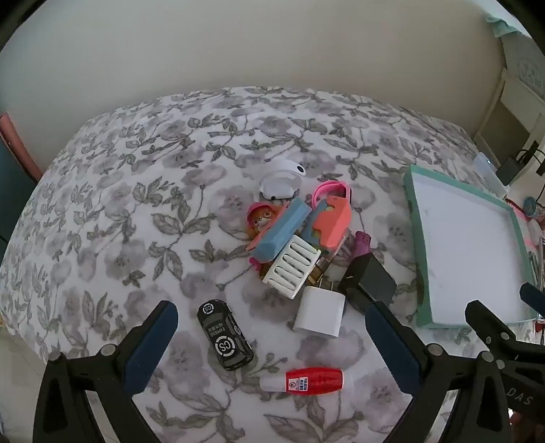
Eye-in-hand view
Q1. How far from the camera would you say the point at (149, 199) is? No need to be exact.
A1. 12 inches.

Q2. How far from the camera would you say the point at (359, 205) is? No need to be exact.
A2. 11 inches.

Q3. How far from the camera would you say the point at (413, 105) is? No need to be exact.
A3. 19 inches.

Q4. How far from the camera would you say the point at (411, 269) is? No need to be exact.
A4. 9 inches.

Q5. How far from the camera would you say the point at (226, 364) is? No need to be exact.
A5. 6 inches.

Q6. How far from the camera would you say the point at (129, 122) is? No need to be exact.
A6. 18 inches.

